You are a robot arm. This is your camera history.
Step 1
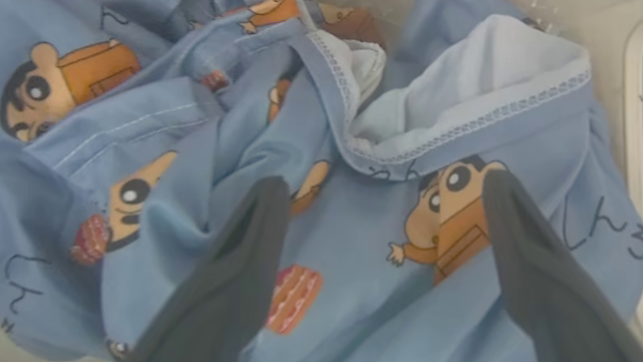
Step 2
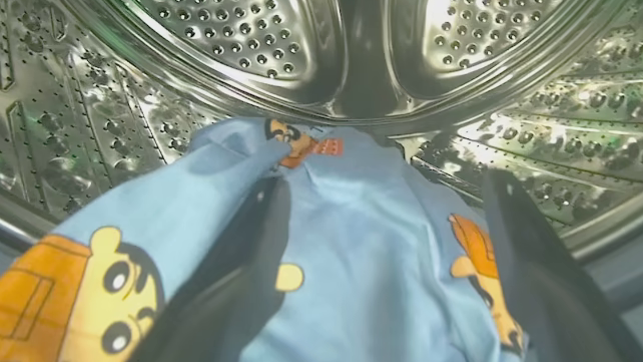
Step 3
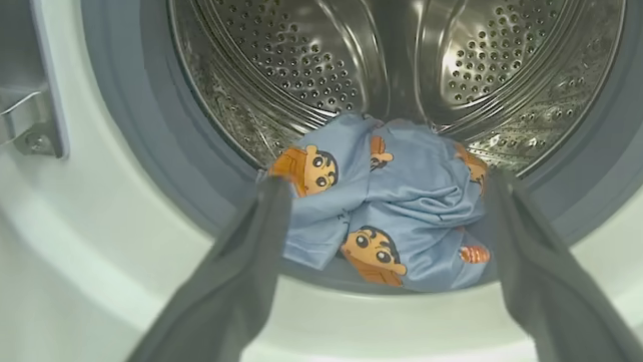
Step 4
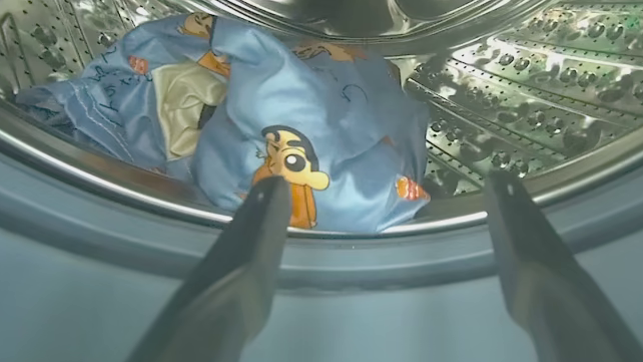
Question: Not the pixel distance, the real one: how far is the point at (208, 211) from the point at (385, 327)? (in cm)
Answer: My estimate is 8.4 centimeters.

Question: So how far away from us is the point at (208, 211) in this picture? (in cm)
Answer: It's 21.2 centimeters away.

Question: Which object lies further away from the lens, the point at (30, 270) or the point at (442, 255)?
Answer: The point at (442, 255), I'd say.

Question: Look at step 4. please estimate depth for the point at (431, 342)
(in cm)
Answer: The camera is 18.4 centimeters from the point at (431, 342).

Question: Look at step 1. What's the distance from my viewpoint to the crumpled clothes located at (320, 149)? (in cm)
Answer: It's about 16.7 centimeters away.

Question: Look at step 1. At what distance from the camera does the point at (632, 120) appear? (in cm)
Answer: Close to 14.0 centimeters.

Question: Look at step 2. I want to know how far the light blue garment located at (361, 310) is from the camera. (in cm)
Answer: Maybe 13.5 centimeters.

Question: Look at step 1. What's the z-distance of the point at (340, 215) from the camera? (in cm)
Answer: Roughly 15.8 centimeters from the viewpoint.

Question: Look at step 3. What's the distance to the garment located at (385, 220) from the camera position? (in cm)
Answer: The camera is 30.5 centimeters from the garment located at (385, 220).

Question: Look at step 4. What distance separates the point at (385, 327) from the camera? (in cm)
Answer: Somewhere near 19.1 centimeters.

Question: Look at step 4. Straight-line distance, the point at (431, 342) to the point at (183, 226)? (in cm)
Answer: I get 10.7 centimeters.

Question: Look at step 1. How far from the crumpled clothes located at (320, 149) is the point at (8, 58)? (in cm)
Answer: Straight line: 10.6 centimeters.

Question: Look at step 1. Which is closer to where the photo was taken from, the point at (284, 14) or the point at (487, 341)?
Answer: Going with the point at (487, 341).

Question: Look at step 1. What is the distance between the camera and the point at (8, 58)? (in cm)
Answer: It's 17.3 centimeters away.

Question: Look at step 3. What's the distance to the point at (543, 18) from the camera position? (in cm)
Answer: The point at (543, 18) sits about 56.9 centimeters away.

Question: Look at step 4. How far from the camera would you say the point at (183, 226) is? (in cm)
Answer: It's about 20.9 centimeters away.

